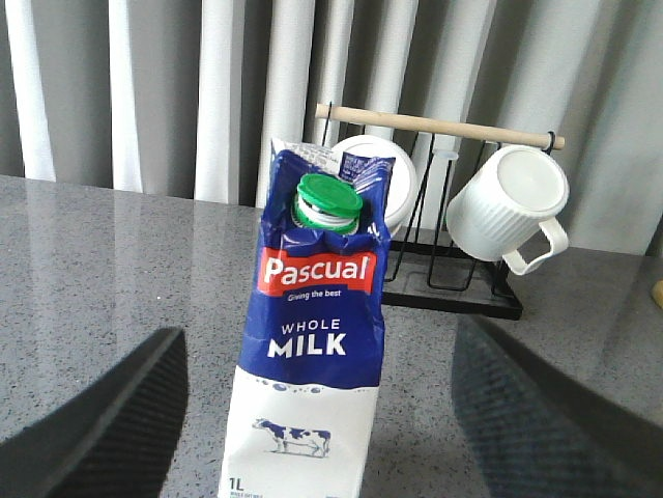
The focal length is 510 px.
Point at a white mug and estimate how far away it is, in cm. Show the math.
Location: (514, 196)
Edge pixels: (478, 258), (559, 167)
Span in the image = √((559 − 478)² + (258 − 167)²) = 122 px
True span ≈ 11.3 cm
Distance = focal length × true span ÷ span in the image = 510 × 11.3 ÷ 122 = 47.2 cm
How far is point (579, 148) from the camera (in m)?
0.697
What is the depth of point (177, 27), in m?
0.621
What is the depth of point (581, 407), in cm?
7.6
